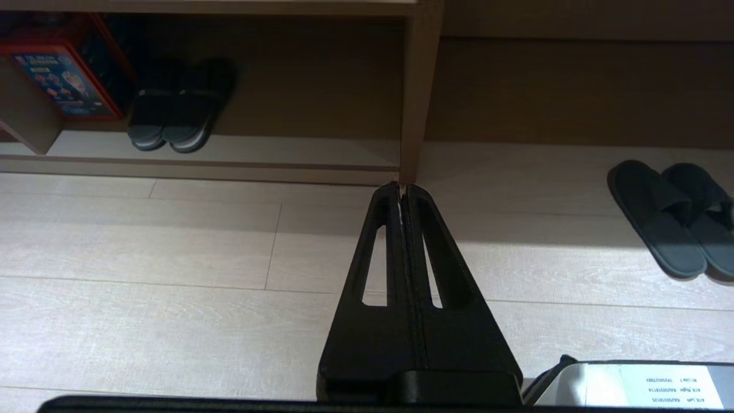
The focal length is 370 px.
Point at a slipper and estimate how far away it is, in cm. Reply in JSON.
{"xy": [654, 204], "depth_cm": 74.5}
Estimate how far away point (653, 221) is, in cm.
75.8
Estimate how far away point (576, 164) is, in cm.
85.7
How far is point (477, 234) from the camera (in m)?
0.778
